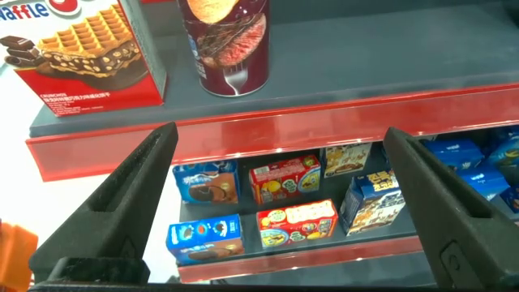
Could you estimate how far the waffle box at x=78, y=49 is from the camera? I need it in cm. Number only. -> 17
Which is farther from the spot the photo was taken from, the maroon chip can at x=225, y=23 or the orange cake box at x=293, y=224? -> orange cake box
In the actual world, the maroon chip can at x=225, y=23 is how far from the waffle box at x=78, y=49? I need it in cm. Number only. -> 9
